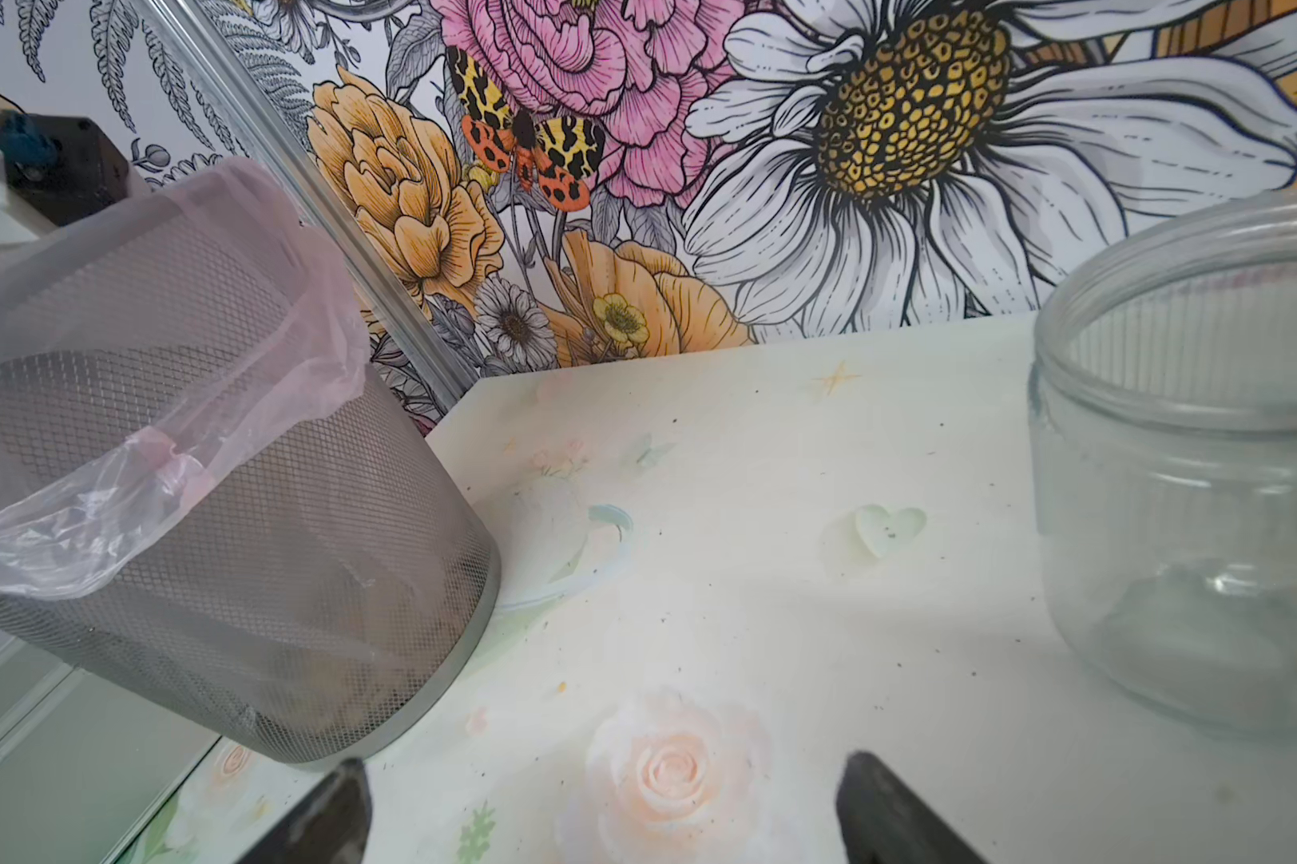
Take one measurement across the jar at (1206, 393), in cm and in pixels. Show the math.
Physical size ≈ 14.6 cm
Edges: (1206, 211), (1206, 723)
Size in pixels = 723 - 211 = 512 px
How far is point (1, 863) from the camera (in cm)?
36.4
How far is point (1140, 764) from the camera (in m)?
0.174
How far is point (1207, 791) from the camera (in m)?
0.163
